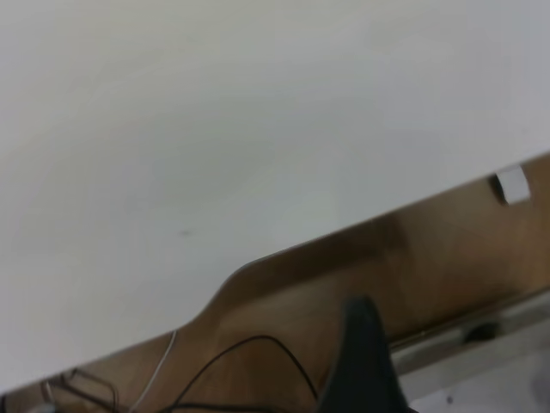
The point at <338, 97> has a depth from the camera of 37 centimetres.
The distance from the camera to the point at <213, 231> is 35 centimetres.
distance from the point at <213, 231> to the point at <338, 97> is roughly 13 centimetres
From the look of it, the point at <331, 130> is 37 centimetres from the camera.
distance from the point at <537, 76> to the point at <52, 287> is roughly 36 centimetres
Looking through the camera, the point at <52, 287> is about 35 centimetres away.
